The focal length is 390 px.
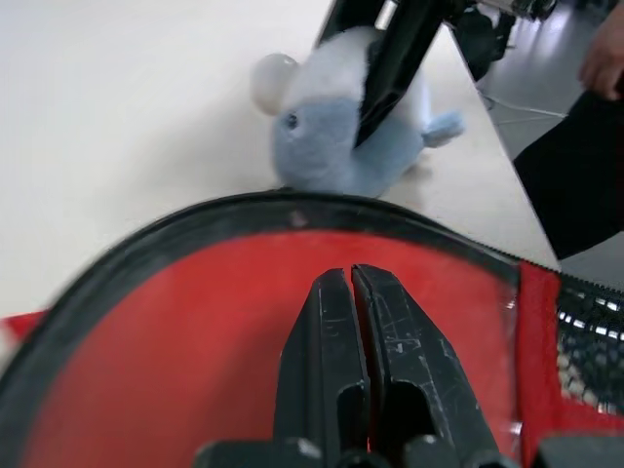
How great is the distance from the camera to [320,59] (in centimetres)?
14.9

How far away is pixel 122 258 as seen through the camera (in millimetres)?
139

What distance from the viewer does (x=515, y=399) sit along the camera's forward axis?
4.25 inches

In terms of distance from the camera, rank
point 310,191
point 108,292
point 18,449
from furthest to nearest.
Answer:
point 310,191 → point 108,292 → point 18,449

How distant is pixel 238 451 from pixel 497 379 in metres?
0.09

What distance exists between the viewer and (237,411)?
105 millimetres

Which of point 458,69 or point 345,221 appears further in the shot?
point 458,69

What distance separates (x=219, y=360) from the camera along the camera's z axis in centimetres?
11.8

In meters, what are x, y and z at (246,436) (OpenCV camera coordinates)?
(-0.017, 0.051, 0.098)

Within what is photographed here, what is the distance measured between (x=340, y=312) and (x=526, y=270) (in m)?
0.09

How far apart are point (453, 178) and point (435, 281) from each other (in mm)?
79

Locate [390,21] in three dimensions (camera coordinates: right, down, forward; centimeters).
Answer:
(3.0, -8.3, 14.6)

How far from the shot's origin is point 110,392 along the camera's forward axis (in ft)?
0.37

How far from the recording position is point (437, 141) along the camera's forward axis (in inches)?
7.40

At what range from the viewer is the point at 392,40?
14.5 cm

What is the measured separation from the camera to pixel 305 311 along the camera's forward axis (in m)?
0.08

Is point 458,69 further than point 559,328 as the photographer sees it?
Yes

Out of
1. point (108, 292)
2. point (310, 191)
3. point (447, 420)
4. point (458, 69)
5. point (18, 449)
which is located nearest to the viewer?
point (447, 420)

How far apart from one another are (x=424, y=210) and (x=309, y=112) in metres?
0.07

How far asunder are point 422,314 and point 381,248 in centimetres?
7.4

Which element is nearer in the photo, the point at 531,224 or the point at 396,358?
the point at 396,358

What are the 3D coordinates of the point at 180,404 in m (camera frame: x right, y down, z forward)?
(-0.037, 0.048, 0.109)

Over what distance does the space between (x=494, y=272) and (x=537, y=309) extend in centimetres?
1.9
